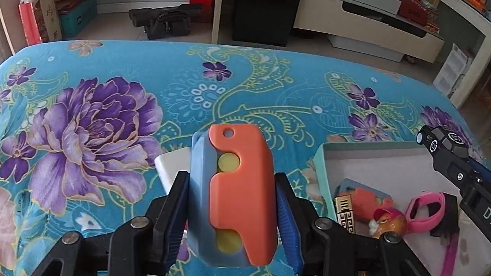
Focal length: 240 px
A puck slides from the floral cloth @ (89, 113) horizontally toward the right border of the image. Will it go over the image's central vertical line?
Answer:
yes
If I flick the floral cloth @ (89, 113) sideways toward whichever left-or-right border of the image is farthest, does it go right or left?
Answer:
right
